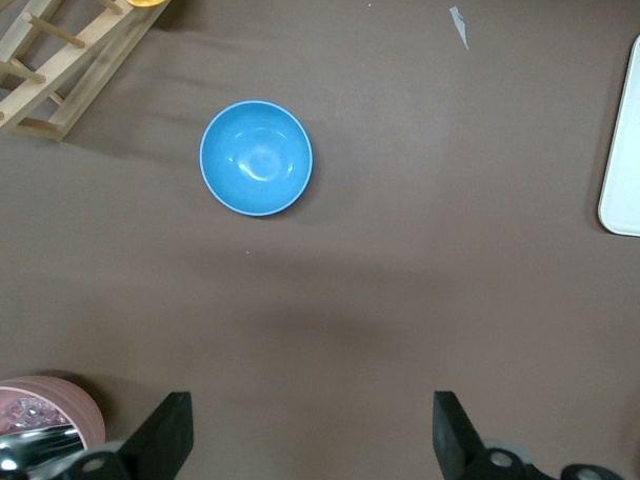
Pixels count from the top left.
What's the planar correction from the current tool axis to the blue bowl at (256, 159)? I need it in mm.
Move 98mm to the left and 141mm up.
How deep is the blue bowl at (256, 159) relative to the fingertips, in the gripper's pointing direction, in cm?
The blue bowl at (256, 159): 37.3cm.
